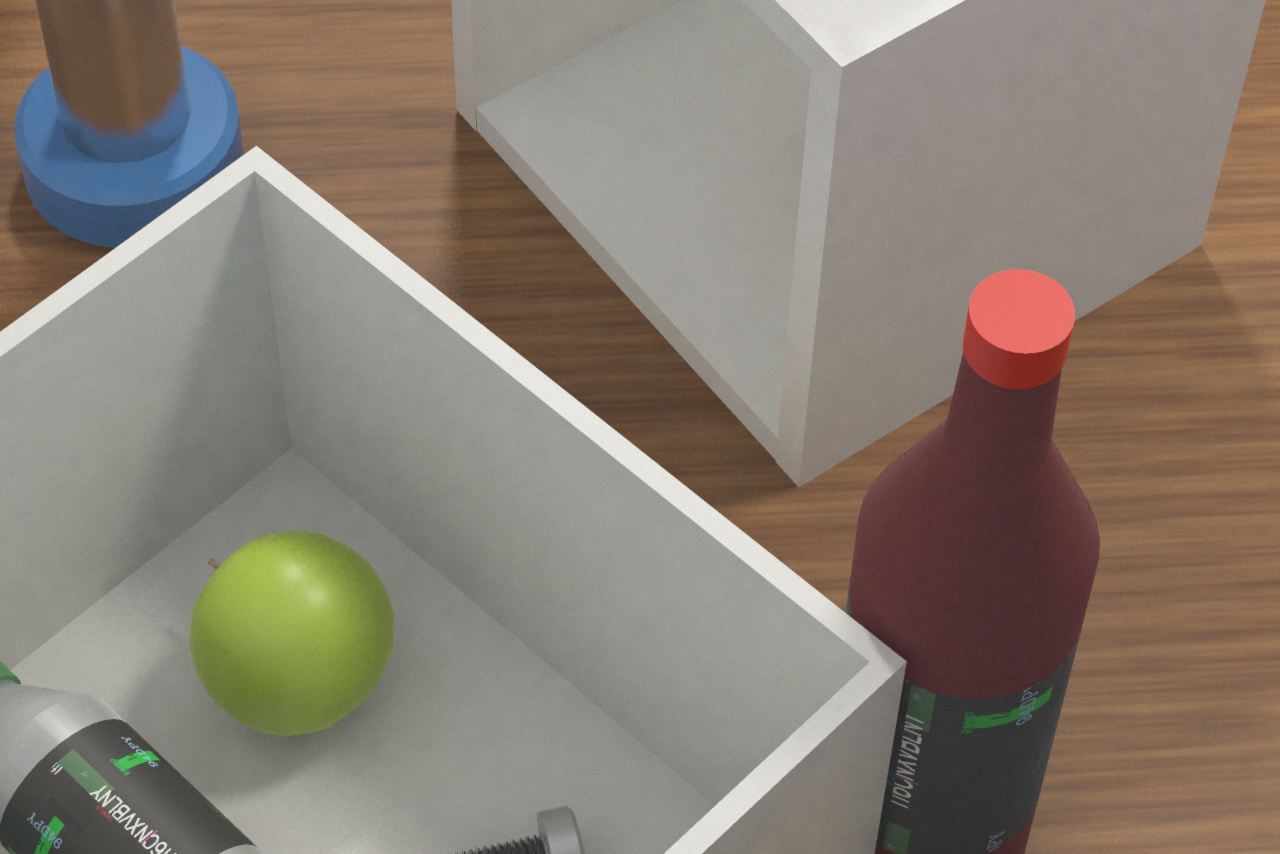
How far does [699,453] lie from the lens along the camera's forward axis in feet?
3.935

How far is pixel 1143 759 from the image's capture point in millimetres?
1123

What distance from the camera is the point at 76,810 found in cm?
102.0

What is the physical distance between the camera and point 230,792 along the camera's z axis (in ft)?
3.626

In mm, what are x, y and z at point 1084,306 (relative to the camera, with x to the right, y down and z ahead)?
(180, -49, 1237)

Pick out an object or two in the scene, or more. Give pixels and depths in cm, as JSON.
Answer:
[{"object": "bottle", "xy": [980, 582], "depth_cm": 92.3}]

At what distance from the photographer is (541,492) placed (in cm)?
104.8

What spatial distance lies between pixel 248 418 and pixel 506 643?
0.130 meters

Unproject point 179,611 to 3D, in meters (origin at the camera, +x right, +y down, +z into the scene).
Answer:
(-0.173, 0.069, 1.150)

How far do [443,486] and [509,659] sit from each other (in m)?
0.076

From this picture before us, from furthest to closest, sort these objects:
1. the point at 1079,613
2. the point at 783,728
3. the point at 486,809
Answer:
the point at 486,809 > the point at 783,728 > the point at 1079,613

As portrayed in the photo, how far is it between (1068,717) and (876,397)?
0.474ft

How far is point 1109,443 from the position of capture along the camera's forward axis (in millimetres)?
1205

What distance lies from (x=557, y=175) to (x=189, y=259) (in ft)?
0.787

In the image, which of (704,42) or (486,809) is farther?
(704,42)

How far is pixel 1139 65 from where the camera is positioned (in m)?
1.120

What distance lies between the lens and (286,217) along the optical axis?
106.3cm

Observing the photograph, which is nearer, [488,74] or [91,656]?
[91,656]
